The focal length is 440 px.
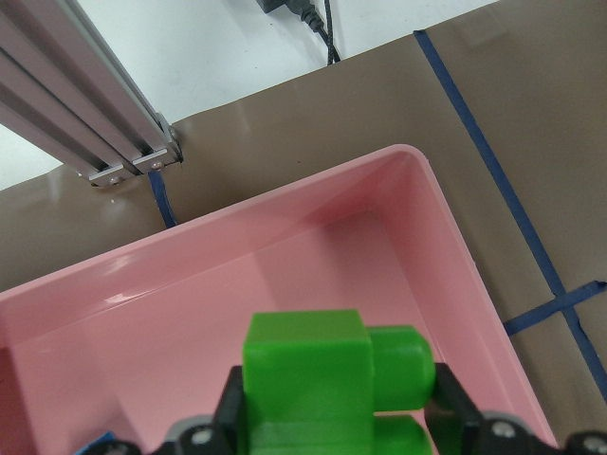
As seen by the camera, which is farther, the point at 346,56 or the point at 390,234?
the point at 346,56

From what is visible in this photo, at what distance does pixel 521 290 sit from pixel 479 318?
11.7cm

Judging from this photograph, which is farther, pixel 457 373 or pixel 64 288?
pixel 457 373

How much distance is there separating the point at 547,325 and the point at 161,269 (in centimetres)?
27.3

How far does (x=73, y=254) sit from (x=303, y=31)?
29.7 centimetres

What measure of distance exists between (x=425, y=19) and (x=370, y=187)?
26.1 centimetres

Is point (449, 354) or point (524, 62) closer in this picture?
point (449, 354)

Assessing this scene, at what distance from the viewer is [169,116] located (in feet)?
1.379

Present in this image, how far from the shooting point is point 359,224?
1.070 feet

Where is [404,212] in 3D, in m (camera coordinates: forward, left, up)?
(0.276, -0.062, 0.009)

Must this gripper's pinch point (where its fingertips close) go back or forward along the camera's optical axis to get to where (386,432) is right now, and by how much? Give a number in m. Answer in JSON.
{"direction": "back", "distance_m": 0.021}

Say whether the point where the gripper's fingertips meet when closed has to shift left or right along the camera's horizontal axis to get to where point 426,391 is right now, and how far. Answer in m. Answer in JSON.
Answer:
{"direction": "right", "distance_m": 0.026}

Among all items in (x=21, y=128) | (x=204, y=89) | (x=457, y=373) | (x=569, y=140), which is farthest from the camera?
(x=204, y=89)

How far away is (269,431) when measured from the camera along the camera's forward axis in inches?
5.16

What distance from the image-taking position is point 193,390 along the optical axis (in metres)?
0.304

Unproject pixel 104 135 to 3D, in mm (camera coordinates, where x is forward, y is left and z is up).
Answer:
(264, 120, 55)

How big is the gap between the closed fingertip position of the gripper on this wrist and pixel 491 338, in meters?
0.104

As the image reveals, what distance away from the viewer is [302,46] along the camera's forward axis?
1.433 feet

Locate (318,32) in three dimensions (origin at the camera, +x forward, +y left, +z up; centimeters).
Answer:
(43.1, -1.2, 19.0)

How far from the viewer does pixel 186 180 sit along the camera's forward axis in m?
0.332

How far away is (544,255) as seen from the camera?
329mm

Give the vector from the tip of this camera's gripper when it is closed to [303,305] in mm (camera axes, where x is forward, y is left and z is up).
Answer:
(154, 13, 2)

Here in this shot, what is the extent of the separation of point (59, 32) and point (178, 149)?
0.150 metres

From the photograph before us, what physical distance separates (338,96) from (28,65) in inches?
8.57

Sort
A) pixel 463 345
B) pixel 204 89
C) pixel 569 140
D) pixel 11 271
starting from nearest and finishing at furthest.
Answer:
pixel 463 345
pixel 11 271
pixel 569 140
pixel 204 89

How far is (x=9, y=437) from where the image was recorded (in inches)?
11.64

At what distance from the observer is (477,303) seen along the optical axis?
22.4cm
